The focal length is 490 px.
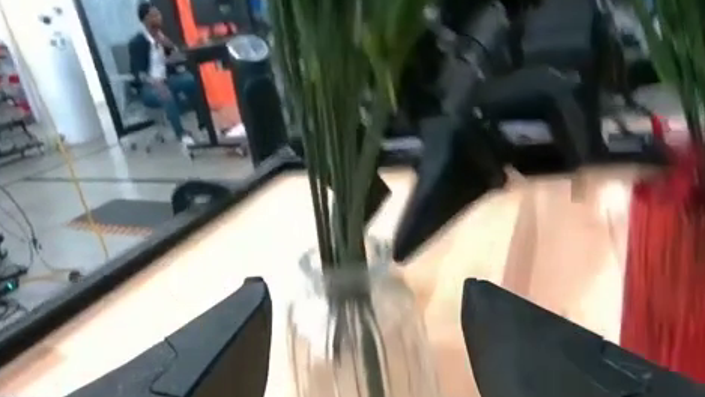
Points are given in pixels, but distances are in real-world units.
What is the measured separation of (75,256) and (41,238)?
1.901 ft

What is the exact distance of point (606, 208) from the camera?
17.06 inches

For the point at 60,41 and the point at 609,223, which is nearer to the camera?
the point at 609,223

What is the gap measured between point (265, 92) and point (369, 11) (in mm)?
1422

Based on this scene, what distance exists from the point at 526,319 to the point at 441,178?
17.4cm

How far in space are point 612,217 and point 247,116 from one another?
1270 mm

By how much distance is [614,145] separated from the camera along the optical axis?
0.525 m

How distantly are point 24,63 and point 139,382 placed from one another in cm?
632.9

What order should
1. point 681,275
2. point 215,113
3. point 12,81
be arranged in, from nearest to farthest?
1. point 681,275
2. point 215,113
3. point 12,81

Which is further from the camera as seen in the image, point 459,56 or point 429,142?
point 459,56

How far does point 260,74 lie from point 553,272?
1278 millimetres

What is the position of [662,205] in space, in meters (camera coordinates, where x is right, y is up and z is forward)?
(0.117, -0.003, 0.190)

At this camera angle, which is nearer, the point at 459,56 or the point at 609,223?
the point at 459,56

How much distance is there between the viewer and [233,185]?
1.914 ft

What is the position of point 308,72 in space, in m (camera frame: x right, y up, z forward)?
(-0.012, 0.032, 0.127)

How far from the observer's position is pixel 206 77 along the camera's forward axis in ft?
13.885

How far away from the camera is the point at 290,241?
0.463 m

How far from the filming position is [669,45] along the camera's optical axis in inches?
6.64

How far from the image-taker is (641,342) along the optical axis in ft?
0.697

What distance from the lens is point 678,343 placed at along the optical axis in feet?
0.651

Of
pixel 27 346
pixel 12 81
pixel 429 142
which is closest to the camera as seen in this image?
pixel 429 142

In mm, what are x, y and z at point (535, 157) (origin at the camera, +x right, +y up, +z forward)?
(93, 21, 255)

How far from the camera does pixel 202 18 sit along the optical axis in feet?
12.620
